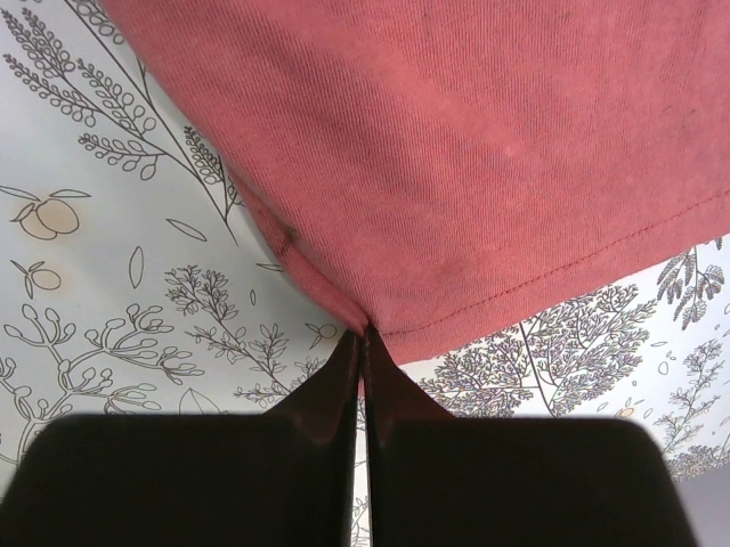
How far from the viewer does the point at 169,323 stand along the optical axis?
0.134 m

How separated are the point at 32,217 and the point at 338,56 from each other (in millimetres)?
82

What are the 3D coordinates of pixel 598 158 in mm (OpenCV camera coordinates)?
(66, -34, 125)

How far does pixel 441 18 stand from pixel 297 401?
0.279 feet

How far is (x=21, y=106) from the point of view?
9.2 centimetres

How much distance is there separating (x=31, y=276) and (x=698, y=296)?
0.227 meters

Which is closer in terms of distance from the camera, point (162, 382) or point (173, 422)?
point (173, 422)

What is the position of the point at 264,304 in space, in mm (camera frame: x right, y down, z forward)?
(-31, 8, 136)

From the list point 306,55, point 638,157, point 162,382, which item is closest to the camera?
point 306,55

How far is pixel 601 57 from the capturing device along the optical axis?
4.24 inches

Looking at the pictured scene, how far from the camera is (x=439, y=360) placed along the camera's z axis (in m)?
0.168

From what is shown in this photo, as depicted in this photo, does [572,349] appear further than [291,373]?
Yes

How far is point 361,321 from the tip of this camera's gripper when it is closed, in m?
0.009

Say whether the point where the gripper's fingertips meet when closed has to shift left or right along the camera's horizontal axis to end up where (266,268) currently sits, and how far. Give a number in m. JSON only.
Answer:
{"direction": "left", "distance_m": 0.027}

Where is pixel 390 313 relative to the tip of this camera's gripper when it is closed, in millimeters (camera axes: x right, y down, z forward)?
(9, -8, -8)

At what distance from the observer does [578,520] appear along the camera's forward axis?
0.029m

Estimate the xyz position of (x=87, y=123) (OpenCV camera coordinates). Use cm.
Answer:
(-6.1, -3.4, 9.7)

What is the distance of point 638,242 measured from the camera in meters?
0.147

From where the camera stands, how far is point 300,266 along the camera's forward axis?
128mm

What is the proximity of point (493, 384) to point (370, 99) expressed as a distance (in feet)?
0.425

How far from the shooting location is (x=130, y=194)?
0.108 m

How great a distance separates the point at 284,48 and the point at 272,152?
2.3cm

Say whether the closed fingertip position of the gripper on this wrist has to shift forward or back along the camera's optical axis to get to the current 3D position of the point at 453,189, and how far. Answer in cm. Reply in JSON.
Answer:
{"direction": "back", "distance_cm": 2.9}

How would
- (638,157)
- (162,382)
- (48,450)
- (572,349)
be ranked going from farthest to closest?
(572,349), (162,382), (638,157), (48,450)

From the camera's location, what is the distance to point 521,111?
0.369 ft

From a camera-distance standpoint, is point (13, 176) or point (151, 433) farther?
point (13, 176)

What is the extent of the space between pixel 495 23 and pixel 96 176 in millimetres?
97
